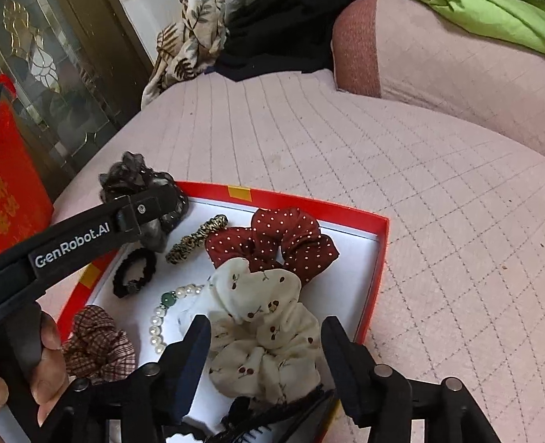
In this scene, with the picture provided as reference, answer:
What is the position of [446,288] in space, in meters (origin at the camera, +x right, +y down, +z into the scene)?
(0.137, 0.047, 0.158)

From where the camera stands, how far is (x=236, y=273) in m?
0.138

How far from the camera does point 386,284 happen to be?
0.175m

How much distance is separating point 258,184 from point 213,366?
0.201 meters

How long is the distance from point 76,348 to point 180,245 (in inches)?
5.55

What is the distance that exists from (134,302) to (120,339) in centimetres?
5.1

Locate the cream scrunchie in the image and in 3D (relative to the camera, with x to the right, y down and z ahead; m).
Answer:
[265,334], at (-0.003, 0.061, 0.128)

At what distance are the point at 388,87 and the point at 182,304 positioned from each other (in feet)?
1.509

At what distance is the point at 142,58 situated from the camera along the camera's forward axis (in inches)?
32.71

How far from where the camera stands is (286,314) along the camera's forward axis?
13.1cm

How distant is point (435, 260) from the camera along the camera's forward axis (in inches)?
6.91

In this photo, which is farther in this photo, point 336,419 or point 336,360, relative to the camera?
point 336,419

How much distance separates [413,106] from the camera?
1.141 ft

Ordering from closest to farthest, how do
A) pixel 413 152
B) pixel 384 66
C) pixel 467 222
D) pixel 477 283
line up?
pixel 477 283
pixel 467 222
pixel 413 152
pixel 384 66

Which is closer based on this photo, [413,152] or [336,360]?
[336,360]

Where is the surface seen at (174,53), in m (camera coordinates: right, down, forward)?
(-0.277, -0.503, 0.580)

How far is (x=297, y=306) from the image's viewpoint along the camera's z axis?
0.137 metres

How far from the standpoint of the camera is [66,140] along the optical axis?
0.707 meters
